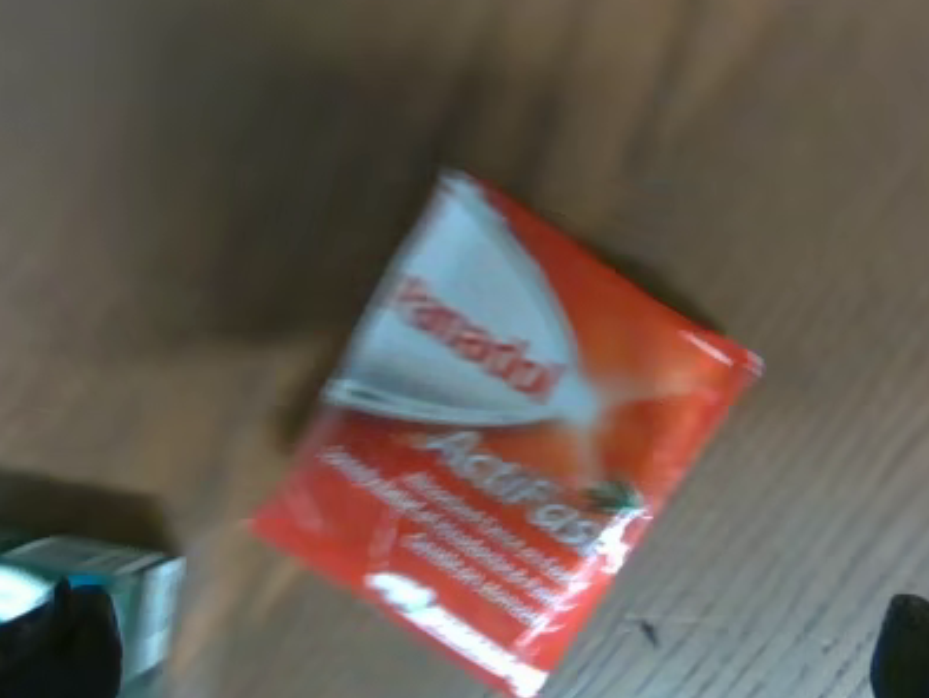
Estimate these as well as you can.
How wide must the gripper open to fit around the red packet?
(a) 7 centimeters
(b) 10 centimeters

(a)

